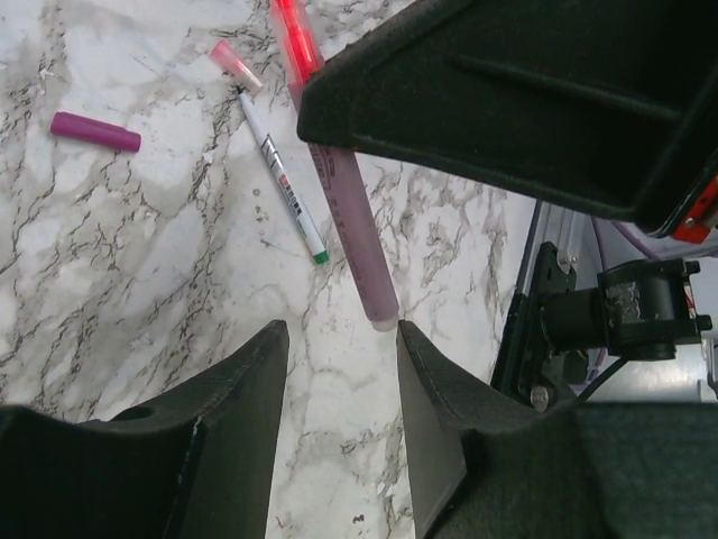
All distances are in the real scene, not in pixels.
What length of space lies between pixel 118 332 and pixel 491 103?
21.7 cm

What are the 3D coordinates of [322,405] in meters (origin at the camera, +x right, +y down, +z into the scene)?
(-0.027, 0.088, 0.297)

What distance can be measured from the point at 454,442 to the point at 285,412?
0.232 m

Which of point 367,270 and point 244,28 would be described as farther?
point 244,28

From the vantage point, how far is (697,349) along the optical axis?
77.9cm

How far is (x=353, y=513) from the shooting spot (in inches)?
11.60

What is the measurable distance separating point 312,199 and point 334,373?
5.03 inches

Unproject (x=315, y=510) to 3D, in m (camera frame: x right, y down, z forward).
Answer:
(-0.030, 0.149, 0.278)

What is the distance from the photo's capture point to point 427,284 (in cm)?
38.7

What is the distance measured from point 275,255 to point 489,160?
0.214 meters

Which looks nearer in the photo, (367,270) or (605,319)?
(367,270)

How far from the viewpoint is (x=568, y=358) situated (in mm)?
487

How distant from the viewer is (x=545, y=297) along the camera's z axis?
1.587ft

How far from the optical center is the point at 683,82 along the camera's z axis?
0.284ft

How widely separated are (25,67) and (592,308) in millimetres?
470

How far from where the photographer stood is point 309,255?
0.315 m

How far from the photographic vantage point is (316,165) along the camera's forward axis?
11.6 cm

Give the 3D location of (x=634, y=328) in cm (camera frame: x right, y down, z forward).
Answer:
(23.4, 4.6, 37.5)

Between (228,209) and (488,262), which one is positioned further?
(488,262)

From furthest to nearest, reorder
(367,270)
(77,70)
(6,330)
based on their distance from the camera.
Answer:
(77,70) → (6,330) → (367,270)

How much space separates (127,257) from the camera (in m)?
0.240

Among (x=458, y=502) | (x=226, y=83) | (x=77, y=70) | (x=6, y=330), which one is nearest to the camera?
(x=458, y=502)

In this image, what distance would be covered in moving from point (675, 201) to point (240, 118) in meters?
0.276
